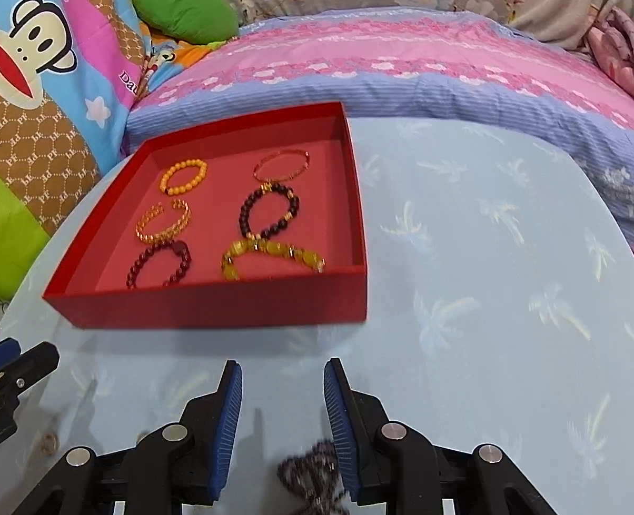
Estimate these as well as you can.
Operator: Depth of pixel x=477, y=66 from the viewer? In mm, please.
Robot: 459
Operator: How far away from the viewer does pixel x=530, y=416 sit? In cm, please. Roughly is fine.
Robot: 14
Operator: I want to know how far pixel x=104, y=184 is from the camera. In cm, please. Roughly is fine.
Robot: 40
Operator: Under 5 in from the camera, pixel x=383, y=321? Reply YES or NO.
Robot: NO.
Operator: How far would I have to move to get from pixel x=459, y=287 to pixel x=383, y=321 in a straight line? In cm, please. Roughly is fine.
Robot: 6
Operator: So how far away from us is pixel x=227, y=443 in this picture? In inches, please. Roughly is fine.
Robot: 3
